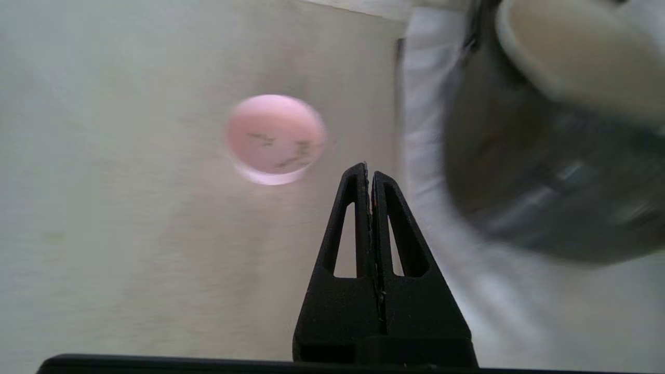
1. The point at x=284, y=271 — depth, in centimetres? Number only.
37.3
2. The point at x=320, y=58 — depth, in centimetres? Number only.
55.8
3. The point at x=151, y=147 — depth, in centimetres? Number only.
41.5
4. The point at x=603, y=31 — depth, in centimetres? Number only.
44.6
5. The point at x=195, y=61 — depth, in centimetres? Number only.
50.0
